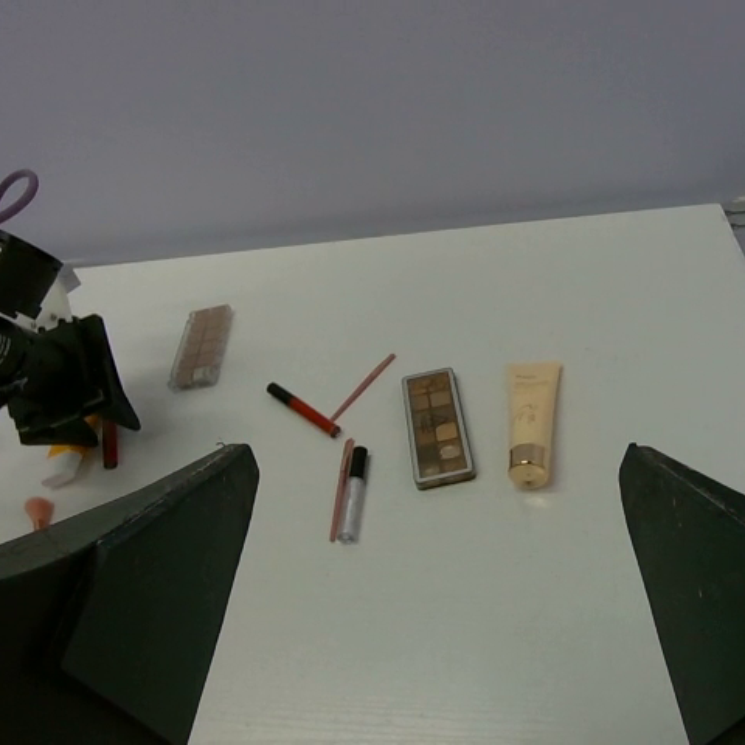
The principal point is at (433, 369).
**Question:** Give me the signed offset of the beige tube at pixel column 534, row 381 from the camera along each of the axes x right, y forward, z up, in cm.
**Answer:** (9.3, 56.6, -1.0)

